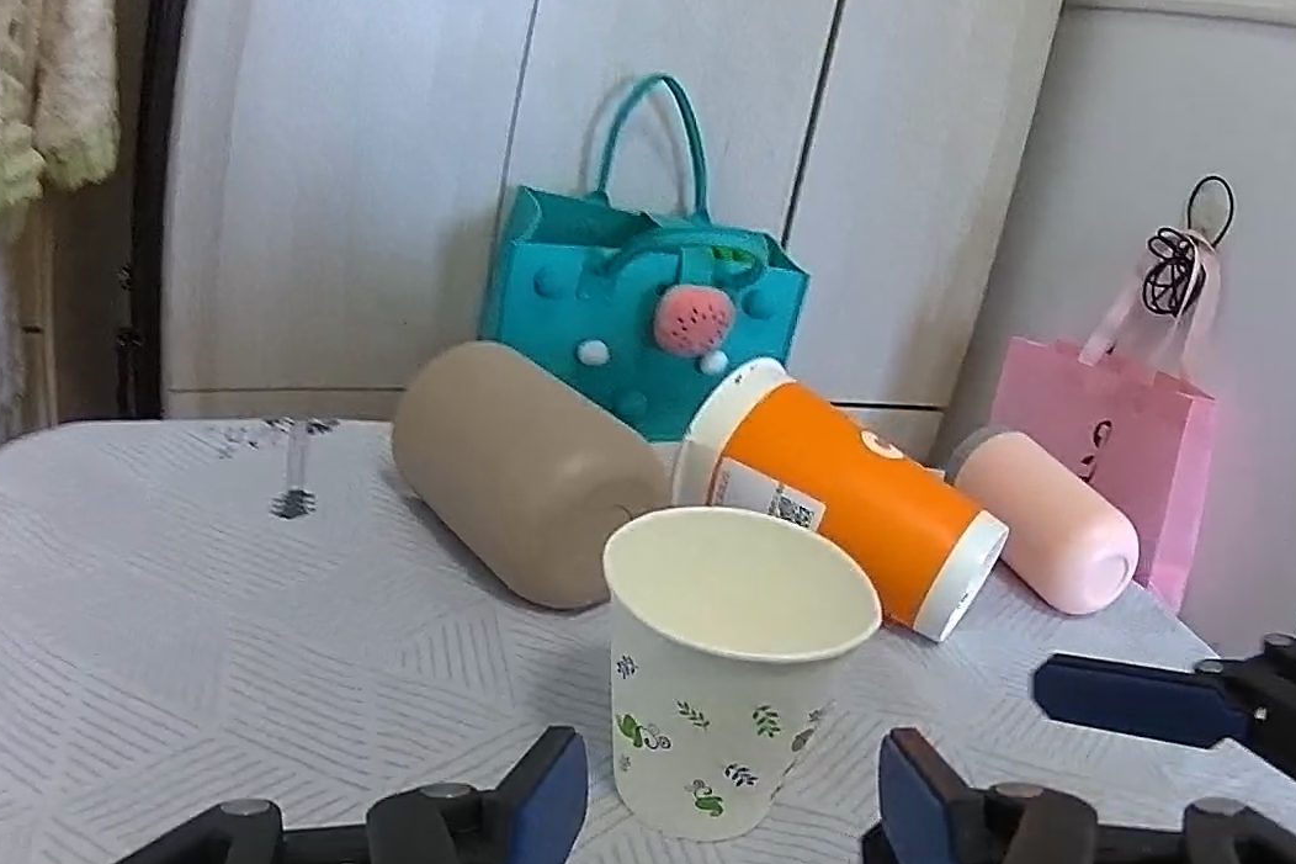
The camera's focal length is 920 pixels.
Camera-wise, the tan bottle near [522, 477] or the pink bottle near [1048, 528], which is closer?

The tan bottle.

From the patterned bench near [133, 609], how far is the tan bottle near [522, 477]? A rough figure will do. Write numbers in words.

Six inches.

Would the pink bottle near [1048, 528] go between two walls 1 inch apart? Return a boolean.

False

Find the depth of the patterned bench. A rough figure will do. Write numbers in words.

Eleven inches.

